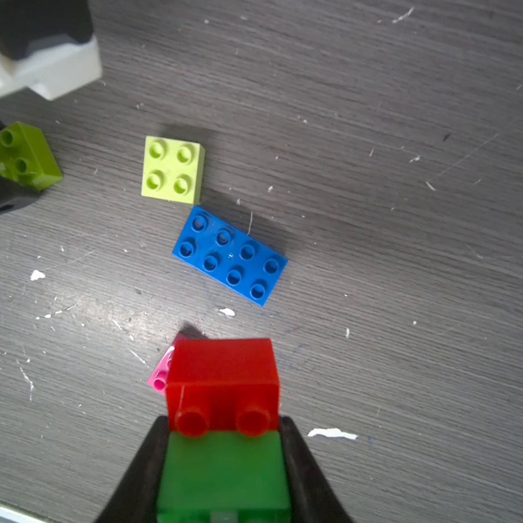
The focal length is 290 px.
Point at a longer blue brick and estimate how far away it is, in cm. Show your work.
Position in the image: (229, 254)
Edge pixels: (182, 229), (276, 283)
Size in pixels = √((276 − 182)² + (283 − 229)²) = 108 px
Real size ≈ 6.4 cm
Depth = focal length × real size / size in pixels = 290 × 6.4 / 108 = 17.2 cm
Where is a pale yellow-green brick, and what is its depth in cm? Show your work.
Position in the image: (174, 169)
Edge pixels: (143, 167), (202, 173)
Size in pixels = √((202 − 143)² + (173 − 167)²) = 59 px
Real size ≈ 3.5 cm
Depth = focal length × real size / size in pixels = 290 × 3.5 / 59 = 17.2 cm
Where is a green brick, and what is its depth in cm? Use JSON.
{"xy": [222, 471], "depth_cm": 7.1}
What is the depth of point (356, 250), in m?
0.187
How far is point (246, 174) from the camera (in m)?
0.185
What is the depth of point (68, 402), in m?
0.226
